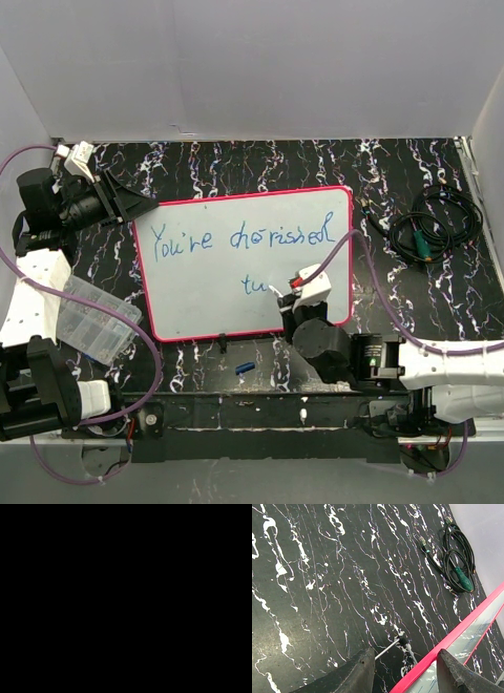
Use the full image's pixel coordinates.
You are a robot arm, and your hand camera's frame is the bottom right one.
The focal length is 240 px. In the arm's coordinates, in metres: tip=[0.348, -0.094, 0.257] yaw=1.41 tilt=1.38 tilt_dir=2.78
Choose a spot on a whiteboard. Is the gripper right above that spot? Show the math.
Whiteboard: at (477, 619)
Where the gripper would land: (269, 688)
Gap right in the picture ≈ 0.076 m
Gap up in the picture ≈ 0.041 m
Picture right, in the arm's axes = (cos(yaw), sin(yaw)) = (cos(1.41), sin(1.41)) = (0.160, 0.987)
Picture up, in the arm's axes = (-sin(yaw), cos(yaw)) = (-0.987, 0.160)
Move = gap right * picture right + gap up * picture up = 0.076 * (0.160, 0.987) + 0.041 * (-0.987, 0.160) = (-0.028, 0.082) m
Target = tip + move = (0.348, -0.094) + (-0.028, 0.082) = (0.320, -0.012) m
Distance to move = sqrt((-0.028)^2 + 0.082^2) = 0.087 m
Lined up (within 0.02 m)? 0.087 >= 0.02, so no
